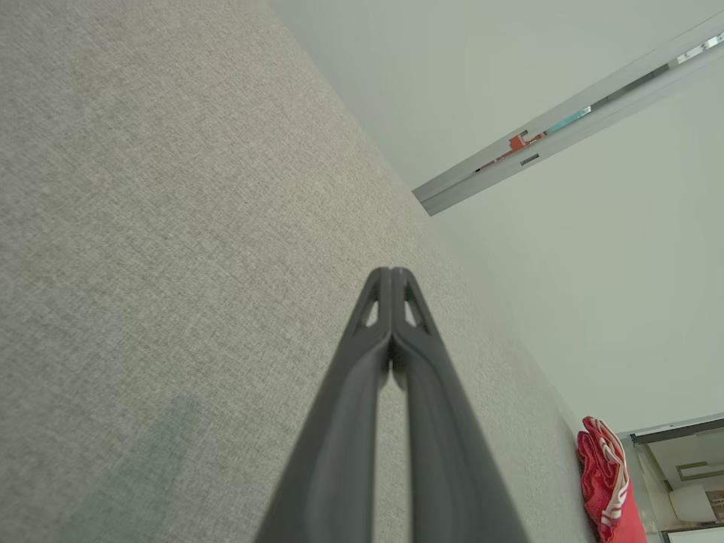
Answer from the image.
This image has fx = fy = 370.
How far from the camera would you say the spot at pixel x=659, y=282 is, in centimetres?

77.1cm

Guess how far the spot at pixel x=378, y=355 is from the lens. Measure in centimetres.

7.4cm

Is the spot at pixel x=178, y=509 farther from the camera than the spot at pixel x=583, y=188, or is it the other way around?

the spot at pixel x=583, y=188

